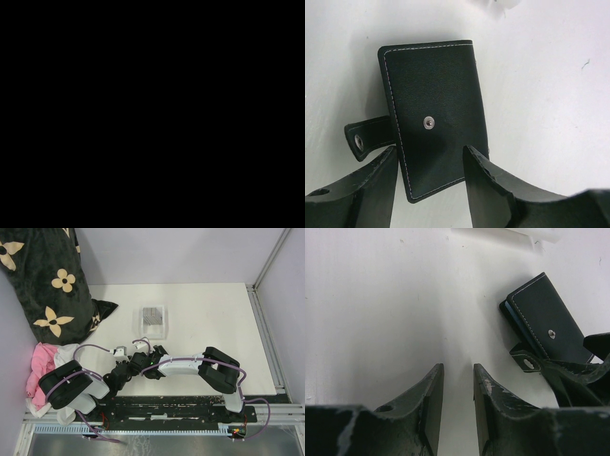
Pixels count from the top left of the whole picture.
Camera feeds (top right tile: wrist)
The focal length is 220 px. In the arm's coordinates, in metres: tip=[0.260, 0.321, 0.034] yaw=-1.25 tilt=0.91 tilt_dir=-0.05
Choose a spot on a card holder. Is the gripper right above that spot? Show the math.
Card holder: pixel (431, 93)
Where the gripper would land: (430, 149)
Gap right in the image ≈ 0.000 m
Gap up in the image ≈ 0.037 m
Image right, in the arm's axes = (cos(yaw), sin(yaw)) = (cos(-1.25), sin(-1.25)) = (0.315, -0.949)
Image up, in the arm's axes = (-sin(yaw), cos(yaw)) = (0.949, 0.315)
Move = gap right × image right + gap up × image up = 0.000 × (0.315, -0.949) + 0.037 × (0.949, 0.315) = (0.035, 0.012) m
New position = tip + move = (0.260, 0.321) + (0.035, 0.012) = (0.295, 0.333) m
Length of the move = √(0.035² + 0.012²) = 0.037 m
Lined up (within 0.02 m)? 0.037 ≥ 0.02, so no
